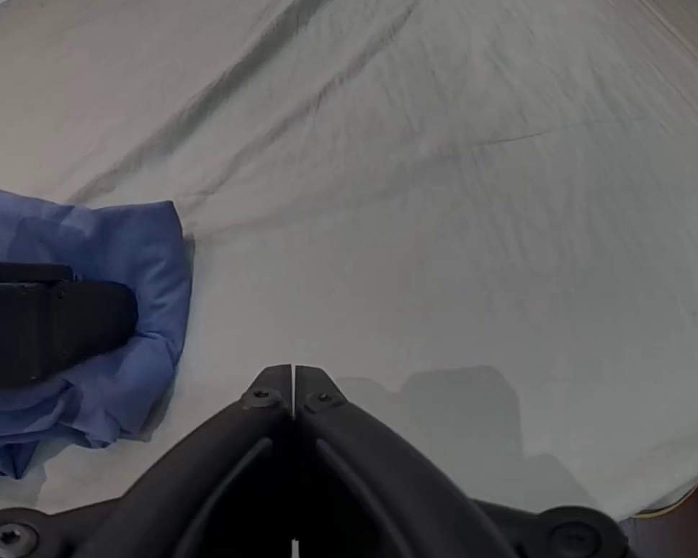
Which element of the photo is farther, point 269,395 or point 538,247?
point 538,247

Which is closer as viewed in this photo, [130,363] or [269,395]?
[269,395]

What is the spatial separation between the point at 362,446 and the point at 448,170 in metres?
0.19

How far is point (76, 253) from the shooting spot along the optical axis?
18.4cm

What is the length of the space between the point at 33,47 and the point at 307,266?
690 millimetres

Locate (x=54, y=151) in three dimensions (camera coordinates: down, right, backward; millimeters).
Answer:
(-107, -269, -294)

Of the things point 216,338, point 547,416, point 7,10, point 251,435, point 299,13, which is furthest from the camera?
point 7,10

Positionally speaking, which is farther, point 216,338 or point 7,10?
point 7,10

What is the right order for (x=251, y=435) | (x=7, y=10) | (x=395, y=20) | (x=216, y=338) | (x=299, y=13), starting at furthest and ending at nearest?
(x=7, y=10) > (x=299, y=13) > (x=395, y=20) > (x=216, y=338) > (x=251, y=435)

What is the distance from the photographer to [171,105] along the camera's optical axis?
29.8cm

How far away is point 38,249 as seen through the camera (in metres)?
0.18

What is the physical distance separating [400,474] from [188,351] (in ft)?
0.51

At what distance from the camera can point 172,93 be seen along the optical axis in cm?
30.7

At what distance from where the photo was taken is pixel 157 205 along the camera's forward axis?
0.20 m

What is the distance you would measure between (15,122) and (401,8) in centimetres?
45.3

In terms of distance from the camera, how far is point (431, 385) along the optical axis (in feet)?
0.57

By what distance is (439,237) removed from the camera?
0.682ft

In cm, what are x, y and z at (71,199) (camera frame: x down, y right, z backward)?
(-5.3, -21.0, -25.7)

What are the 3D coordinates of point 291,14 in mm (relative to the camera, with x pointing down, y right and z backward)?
(-267, -53, -350)

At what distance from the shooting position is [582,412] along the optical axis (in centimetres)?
15.6

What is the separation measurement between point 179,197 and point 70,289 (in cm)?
11.2

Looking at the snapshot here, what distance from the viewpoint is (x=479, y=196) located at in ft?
0.71

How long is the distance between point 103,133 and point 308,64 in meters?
0.19
